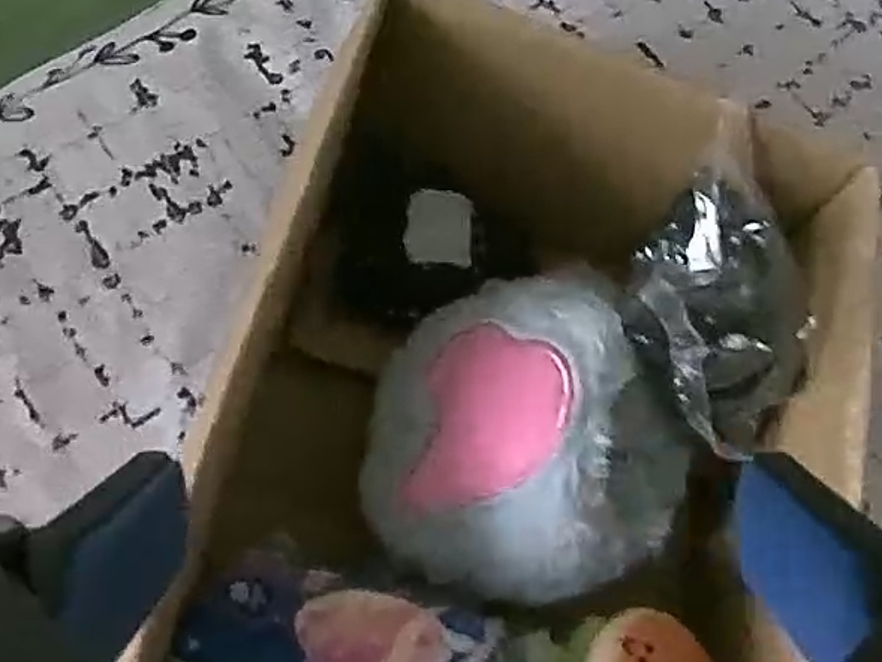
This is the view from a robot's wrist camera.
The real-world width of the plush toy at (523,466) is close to 80 mm.
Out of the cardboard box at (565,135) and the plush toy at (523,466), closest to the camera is the plush toy.
